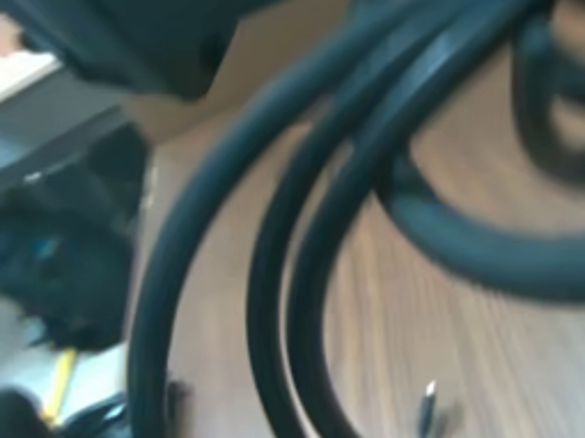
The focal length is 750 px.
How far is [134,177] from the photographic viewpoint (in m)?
2.401

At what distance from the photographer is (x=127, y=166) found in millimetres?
2374

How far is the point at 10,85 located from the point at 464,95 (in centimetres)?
160.4

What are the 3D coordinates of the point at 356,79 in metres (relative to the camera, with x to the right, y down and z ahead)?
(0.007, -0.015, 0.082)

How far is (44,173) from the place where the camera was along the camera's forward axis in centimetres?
242.8

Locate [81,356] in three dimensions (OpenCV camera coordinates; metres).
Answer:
(-0.574, 0.386, 2.253)

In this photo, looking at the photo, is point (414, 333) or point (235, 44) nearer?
point (414, 333)

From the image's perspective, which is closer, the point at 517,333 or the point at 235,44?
the point at 517,333

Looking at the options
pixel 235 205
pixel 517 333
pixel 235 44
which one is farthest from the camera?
pixel 235 44

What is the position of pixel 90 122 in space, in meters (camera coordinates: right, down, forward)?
(-0.573, -0.285, 2.344)

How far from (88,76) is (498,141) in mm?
448

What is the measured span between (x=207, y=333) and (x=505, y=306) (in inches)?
9.56

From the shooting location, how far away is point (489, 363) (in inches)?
15.94

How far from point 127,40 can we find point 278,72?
73.1cm

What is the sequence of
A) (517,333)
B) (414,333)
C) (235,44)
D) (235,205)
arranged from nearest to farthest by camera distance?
(517,333) < (414,333) < (235,205) < (235,44)

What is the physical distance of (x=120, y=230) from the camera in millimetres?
2325

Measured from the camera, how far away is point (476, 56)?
77 millimetres

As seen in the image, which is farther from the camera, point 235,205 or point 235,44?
point 235,44

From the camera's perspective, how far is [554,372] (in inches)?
14.77

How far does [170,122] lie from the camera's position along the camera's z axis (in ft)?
2.867

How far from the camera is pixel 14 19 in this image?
0.402 feet

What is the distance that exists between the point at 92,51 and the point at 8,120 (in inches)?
93.94

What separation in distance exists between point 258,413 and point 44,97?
78.59 inches
